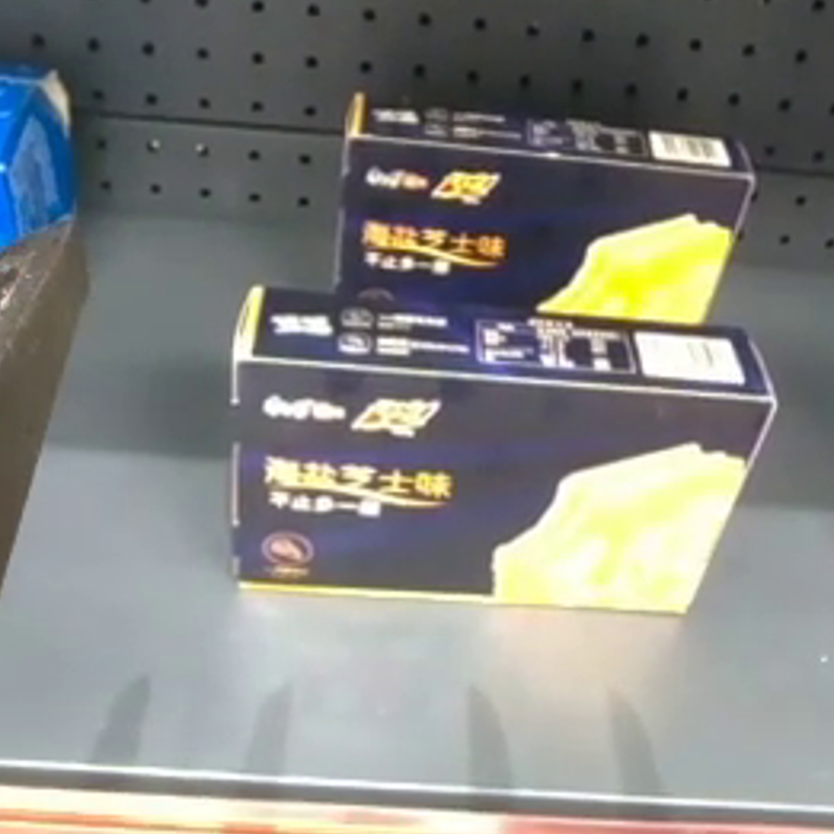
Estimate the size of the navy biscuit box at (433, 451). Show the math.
Real span: about 15.8 cm
Edge pixels: (236, 435), (746, 477)
Span in pixels = sqrt((746 - 236)^2 + (477 - 435)^2) = 512 px
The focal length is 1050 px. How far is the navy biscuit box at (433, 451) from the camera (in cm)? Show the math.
Distance from the camera = focal length * real span / span in pixels = 1050 * 15.8 / 512 = 32.4 cm
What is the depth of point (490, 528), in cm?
33.8
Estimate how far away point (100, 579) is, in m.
0.35
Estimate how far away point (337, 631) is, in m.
0.35
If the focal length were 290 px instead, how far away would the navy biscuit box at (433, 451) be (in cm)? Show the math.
Distance from the camera = focal length * real span / span in pixels = 290 * 15.8 / 512 = 8.9 cm
